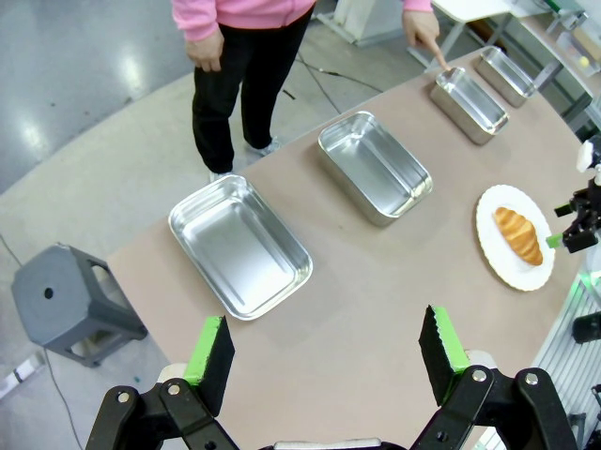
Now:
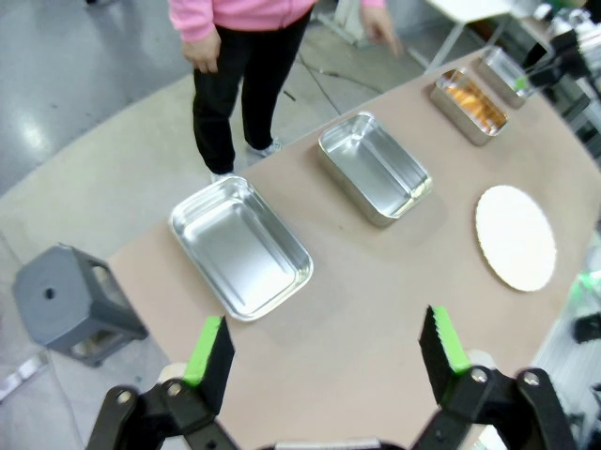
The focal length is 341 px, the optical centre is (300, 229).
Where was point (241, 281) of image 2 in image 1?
[241, 281]
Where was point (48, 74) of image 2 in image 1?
[47, 73]
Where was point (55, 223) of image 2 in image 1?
[54, 222]
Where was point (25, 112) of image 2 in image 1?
[24, 111]
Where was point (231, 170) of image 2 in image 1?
[230, 169]
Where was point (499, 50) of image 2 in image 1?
[499, 48]
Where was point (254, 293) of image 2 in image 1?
[253, 293]
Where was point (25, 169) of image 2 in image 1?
[24, 168]
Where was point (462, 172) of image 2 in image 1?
[462, 171]
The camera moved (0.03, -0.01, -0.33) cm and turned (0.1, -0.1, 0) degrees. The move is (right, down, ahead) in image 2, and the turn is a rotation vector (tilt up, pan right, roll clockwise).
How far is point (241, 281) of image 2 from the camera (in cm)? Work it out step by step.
In image 1: (241, 281)
Lens distortion: small
Corrected for the turn = (241, 281) rotated by (-0.1, 0.1, 0) degrees = (242, 282)
Shift in x = 242 − 241 = 1 px, too small to triangulate
Depth ≈ 47.0 cm
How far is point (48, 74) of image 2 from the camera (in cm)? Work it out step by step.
In image 1: (47, 73)
Lens distortion: too large to triangulate
Depth ≈ 156.8 cm
